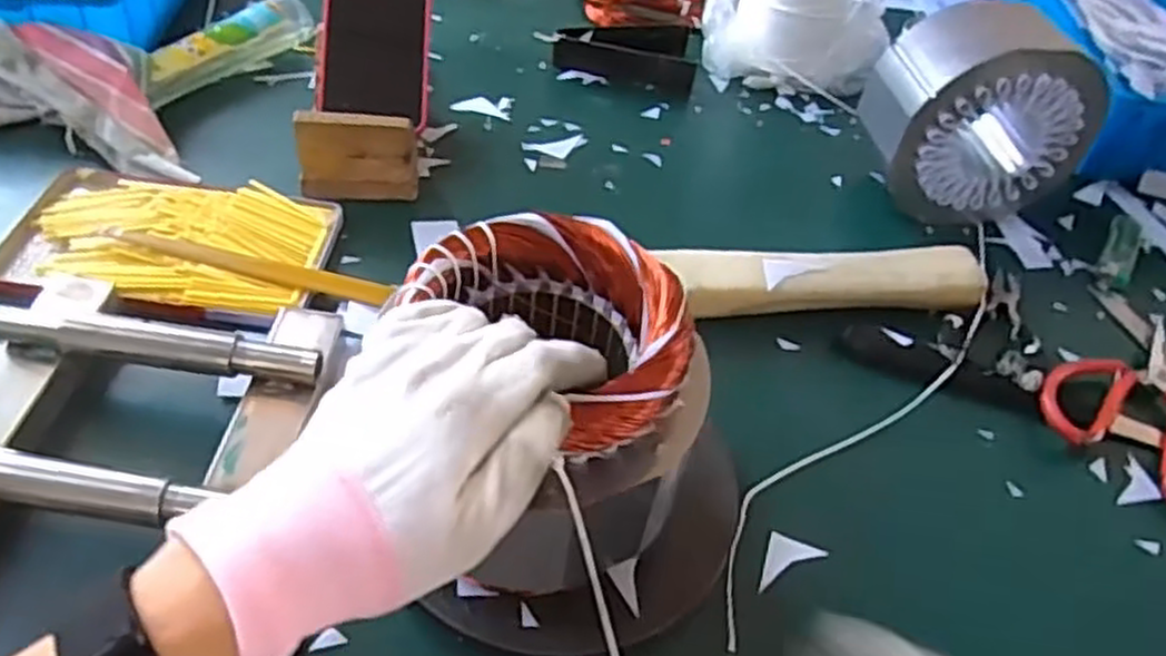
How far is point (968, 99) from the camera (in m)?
0.598
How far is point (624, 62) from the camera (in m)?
0.782
